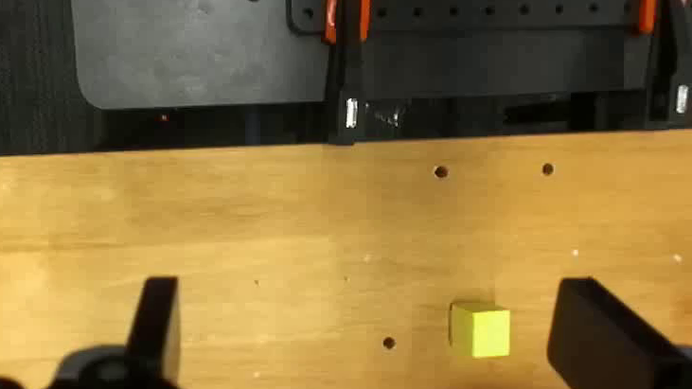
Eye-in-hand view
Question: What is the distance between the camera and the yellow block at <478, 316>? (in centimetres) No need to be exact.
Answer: Around 49 centimetres

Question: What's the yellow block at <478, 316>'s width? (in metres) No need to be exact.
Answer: Around 0.04 metres

